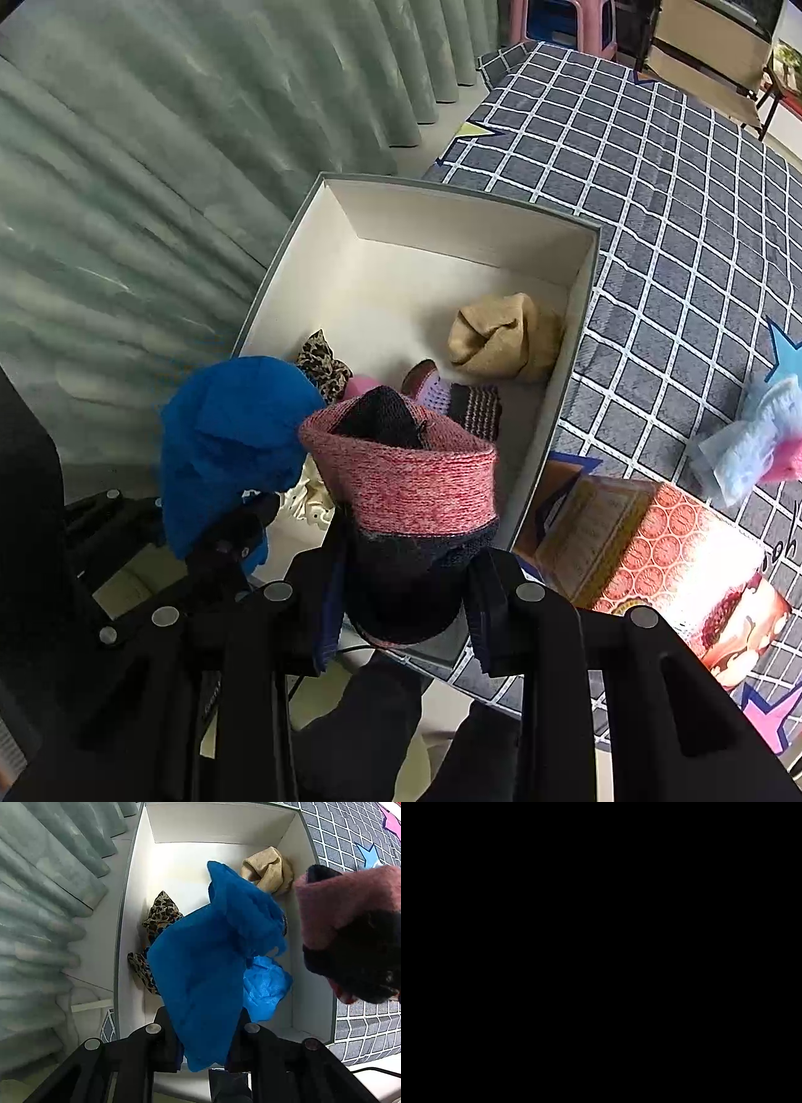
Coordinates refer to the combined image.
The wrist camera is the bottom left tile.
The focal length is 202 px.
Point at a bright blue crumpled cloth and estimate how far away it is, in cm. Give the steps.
Position in the image: (206, 952)
Opposite edges: (156, 939), (243, 987)
Size in pixels = √((243 - 156)² + (987 - 939)²) = 99 px
Actual size ≈ 4.1 cm
Distance from the camera = focal length × actual size / size in pixels = 202 × 4.1 / 99 = 8.4 cm
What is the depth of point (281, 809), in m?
0.207
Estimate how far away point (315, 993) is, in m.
0.191
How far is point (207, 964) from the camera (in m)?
0.078
